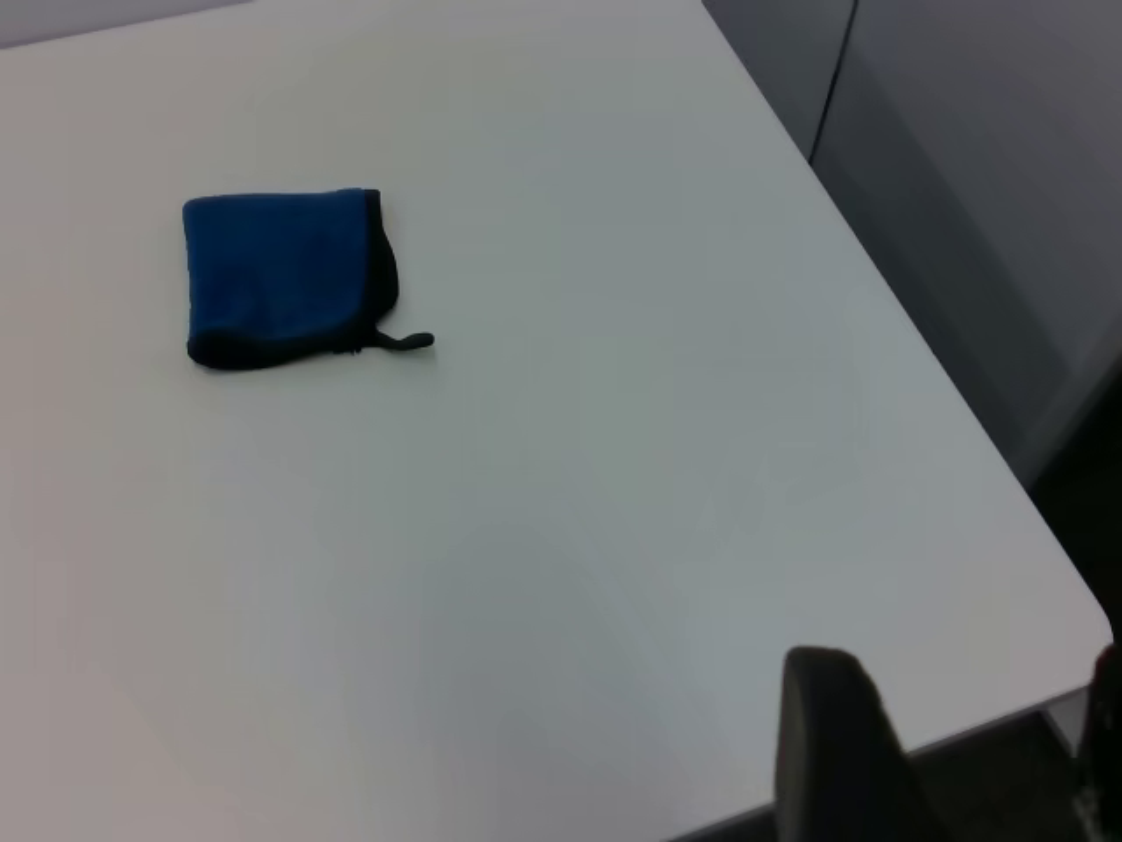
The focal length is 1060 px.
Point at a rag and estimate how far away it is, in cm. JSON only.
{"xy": [281, 278], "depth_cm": 59.1}
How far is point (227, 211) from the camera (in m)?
0.615
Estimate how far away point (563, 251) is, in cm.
62.3
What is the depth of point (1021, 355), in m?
0.743
